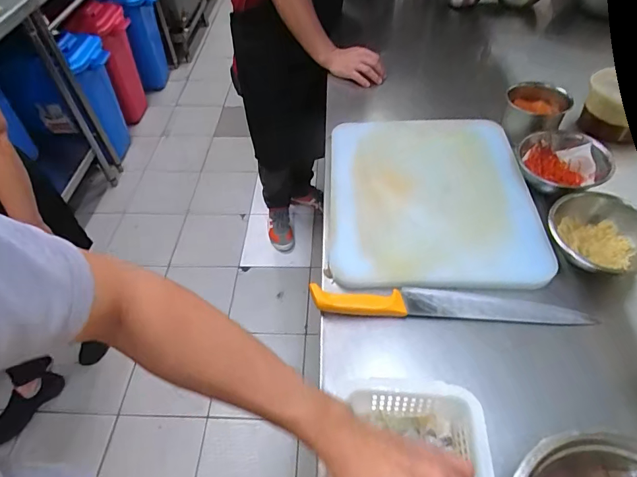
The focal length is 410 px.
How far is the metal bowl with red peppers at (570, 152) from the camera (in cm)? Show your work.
Opposite edges: (518, 164), (613, 158)
Actual size: about 16.8 cm
Apparent size = sqrt((613 - 518)^2 + (164 - 158)^2) = 95 px
Depth = focal length * actual size / apparent size = 410 * 16.8 / 95 = 72.5 cm
